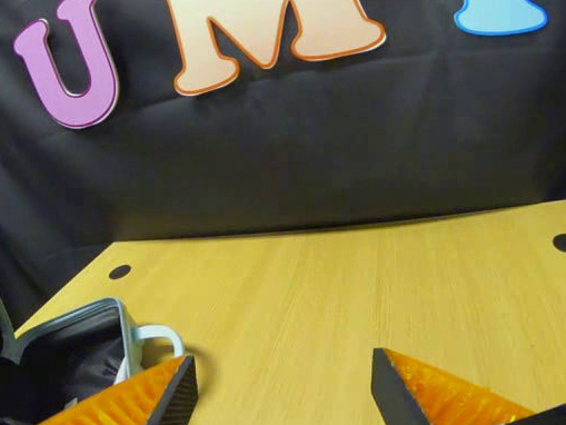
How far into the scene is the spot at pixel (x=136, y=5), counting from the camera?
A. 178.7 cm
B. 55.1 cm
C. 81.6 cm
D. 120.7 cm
B
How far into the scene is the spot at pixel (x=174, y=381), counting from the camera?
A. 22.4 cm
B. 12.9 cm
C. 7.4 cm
B
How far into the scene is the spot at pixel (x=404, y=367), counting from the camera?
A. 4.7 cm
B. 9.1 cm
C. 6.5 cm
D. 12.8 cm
D
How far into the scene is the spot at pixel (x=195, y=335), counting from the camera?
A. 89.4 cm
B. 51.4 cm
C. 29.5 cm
B
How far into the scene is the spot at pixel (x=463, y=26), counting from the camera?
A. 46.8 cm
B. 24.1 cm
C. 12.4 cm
A
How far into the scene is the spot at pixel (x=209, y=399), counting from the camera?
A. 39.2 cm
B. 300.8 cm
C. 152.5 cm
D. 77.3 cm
A
